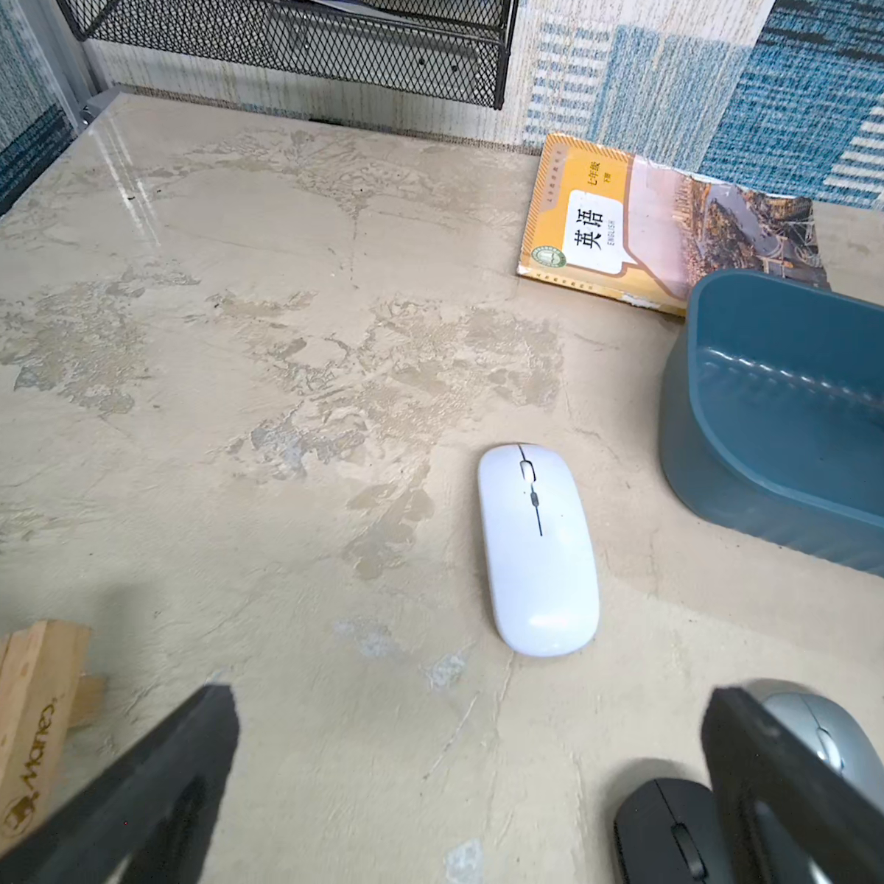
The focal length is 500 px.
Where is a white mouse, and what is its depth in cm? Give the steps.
Pixel: (530, 507)
Edge pixels: (527, 444), (551, 656)
Size in the image = √((551 − 527)² + (656 − 444)²) = 213 px
True size ≈ 10.6 cm
Depth = focal length × true size / size in the image = 500 × 10.6 / 213 = 24.9 cm
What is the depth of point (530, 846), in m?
0.206
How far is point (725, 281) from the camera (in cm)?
32.0
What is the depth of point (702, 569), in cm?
28.0
